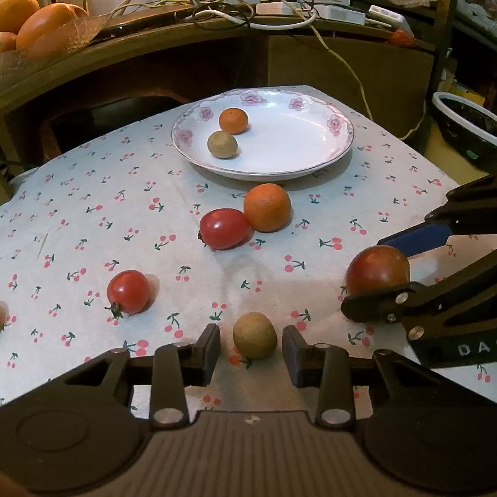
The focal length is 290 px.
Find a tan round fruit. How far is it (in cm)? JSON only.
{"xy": [254, 335], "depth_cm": 14.4}
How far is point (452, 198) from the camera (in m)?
0.150
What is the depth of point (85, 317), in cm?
17.6
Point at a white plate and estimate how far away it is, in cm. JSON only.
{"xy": [287, 152], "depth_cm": 26.8}
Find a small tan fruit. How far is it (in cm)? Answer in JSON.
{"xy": [221, 144], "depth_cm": 24.7}
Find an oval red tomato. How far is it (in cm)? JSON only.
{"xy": [224, 228], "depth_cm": 19.3}
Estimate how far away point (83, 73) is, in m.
0.246
